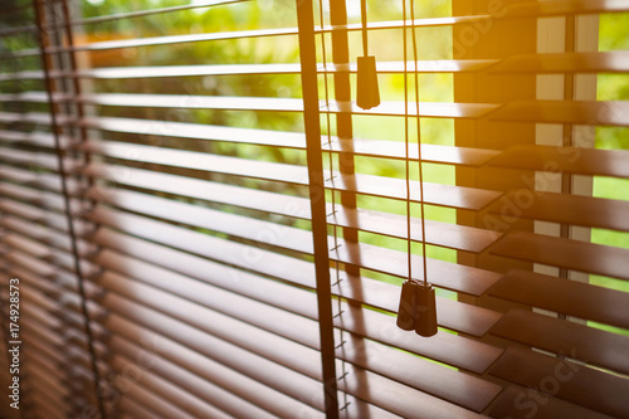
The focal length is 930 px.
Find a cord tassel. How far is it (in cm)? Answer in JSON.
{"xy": [425, 310], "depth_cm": 84.8}
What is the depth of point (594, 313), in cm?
83.9
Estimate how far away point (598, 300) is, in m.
0.856
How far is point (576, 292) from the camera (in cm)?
87.9
